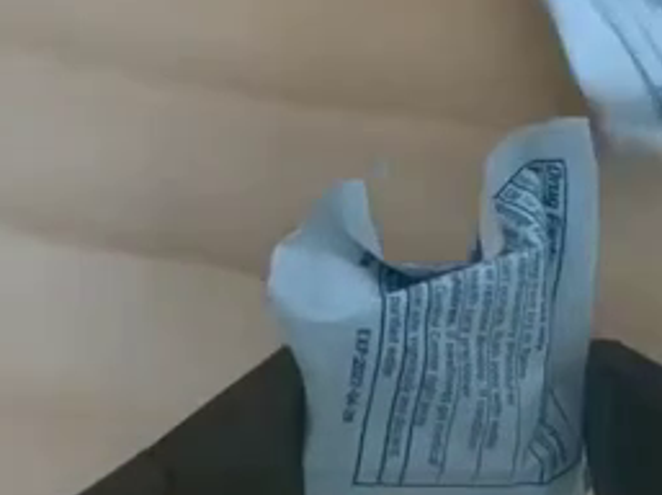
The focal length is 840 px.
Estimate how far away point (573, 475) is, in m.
0.107
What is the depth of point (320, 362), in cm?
9.8
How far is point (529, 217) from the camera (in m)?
0.091
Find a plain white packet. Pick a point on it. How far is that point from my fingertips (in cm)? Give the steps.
Where the fingertips would meet: pixel (462, 376), depth: about 10.9 cm
Plain white packet: pixel (439, 346), depth: about 9.7 cm
Ahead = object depth - fingertip depth = 9.7 - 10.9 = -1.2 cm
Right of the fingertips: about -0.4 cm
Down from the fingertips: about -0.5 cm
Total distance = sqrt(ahead^2 + right^2 + down^2) = sqrt((-1.2)^2 + (-0.4)^2 + (-0.5)^2) = 1.4 cm
